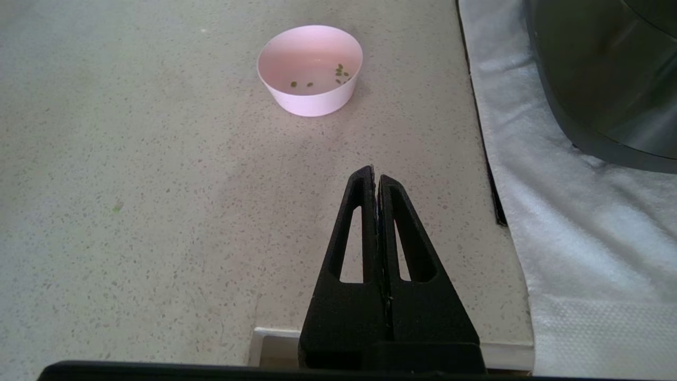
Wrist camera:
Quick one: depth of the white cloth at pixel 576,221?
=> Somewhere near 32.5 cm.
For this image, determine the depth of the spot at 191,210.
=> Roughly 35.8 cm.
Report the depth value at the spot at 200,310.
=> Roughly 30.6 cm from the viewpoint.
